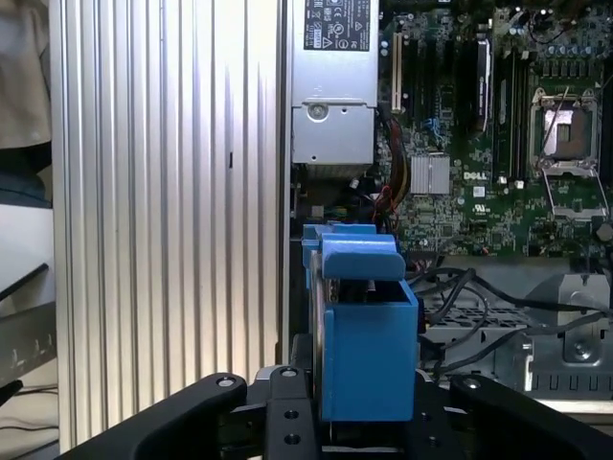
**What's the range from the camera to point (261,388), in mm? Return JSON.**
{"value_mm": 109}

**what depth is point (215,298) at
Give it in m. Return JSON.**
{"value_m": 0.467}

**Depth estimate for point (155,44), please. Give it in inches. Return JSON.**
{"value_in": 17.9}

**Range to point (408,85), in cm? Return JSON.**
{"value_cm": 42.9}

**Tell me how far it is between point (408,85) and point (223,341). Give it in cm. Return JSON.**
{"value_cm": 37.4}

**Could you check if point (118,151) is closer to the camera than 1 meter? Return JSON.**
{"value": true}

